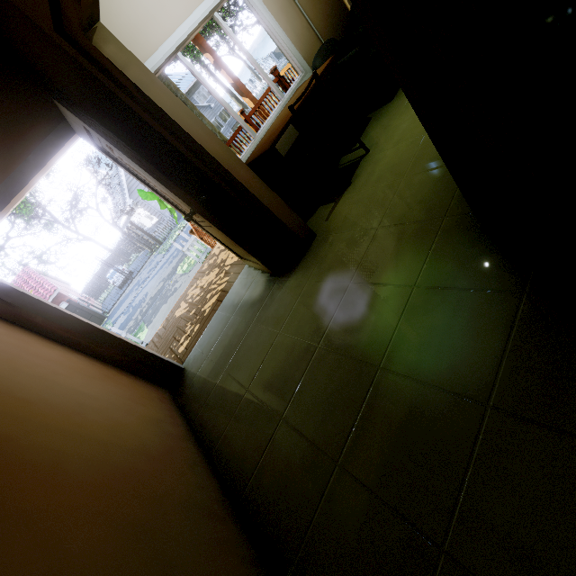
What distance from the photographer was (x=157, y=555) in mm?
1008

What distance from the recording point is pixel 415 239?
1.82 meters

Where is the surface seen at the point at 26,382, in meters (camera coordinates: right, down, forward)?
(-1.49, 0.54, 1.65)

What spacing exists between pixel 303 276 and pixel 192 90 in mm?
38699

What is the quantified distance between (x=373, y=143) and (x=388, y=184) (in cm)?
94

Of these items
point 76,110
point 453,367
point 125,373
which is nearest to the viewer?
point 453,367

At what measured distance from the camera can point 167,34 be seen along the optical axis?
3.04 m

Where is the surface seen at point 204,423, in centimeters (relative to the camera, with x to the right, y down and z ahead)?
(-68, 111, 237)

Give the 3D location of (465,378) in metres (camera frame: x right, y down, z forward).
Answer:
(0.73, 0.37, 1.18)

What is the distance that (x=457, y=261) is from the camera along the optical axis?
1513mm

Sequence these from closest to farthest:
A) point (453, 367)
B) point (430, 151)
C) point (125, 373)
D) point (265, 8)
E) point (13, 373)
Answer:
1. point (453, 367)
2. point (13, 373)
3. point (430, 151)
4. point (125, 373)
5. point (265, 8)

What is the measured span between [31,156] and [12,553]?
116 inches

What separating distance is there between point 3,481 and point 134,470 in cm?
55

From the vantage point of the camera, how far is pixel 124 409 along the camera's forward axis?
2.02 meters

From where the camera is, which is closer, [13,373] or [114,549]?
[114,549]

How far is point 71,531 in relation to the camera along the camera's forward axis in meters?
0.92

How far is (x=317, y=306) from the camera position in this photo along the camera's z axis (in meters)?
2.16

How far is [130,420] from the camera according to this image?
75.0 inches

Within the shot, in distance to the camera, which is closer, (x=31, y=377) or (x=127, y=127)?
(x=31, y=377)

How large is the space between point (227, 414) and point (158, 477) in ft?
2.53

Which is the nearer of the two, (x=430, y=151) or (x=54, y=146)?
(x=430, y=151)

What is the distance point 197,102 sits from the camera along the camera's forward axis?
32.8 metres

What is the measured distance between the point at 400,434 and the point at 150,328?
971cm
